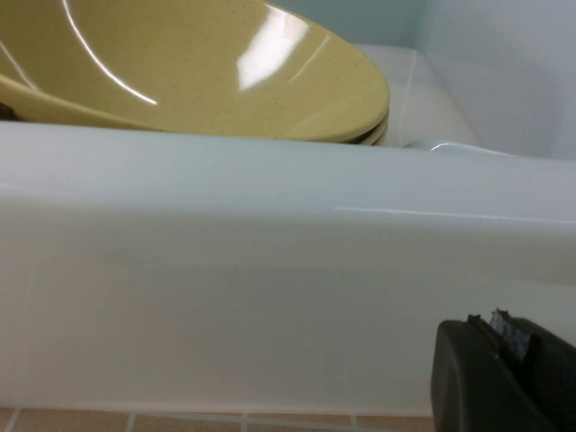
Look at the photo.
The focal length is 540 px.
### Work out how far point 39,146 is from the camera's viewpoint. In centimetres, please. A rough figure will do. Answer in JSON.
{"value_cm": 13}

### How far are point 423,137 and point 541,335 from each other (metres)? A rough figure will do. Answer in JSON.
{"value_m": 0.37}

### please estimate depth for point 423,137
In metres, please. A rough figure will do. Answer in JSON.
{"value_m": 0.46}

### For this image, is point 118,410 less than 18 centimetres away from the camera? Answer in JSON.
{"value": false}

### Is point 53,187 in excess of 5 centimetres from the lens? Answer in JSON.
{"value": true}

